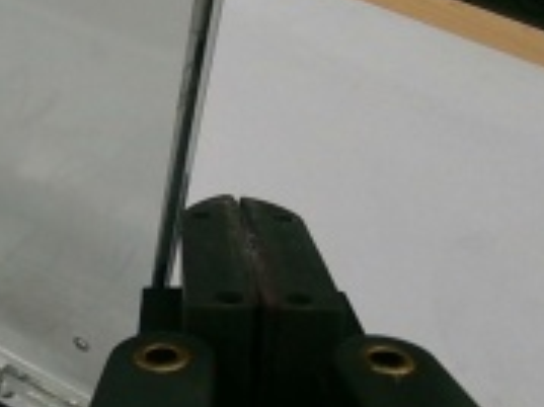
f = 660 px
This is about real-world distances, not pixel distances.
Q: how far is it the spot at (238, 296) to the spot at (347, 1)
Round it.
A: 29cm
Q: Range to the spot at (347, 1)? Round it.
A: 35cm
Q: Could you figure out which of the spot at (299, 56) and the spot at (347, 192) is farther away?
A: The spot at (299, 56)
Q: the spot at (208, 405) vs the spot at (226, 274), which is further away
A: The spot at (226, 274)
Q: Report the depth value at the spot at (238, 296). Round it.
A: 8cm
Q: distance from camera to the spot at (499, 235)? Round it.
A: 25cm
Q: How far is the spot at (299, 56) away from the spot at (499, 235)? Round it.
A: 12cm
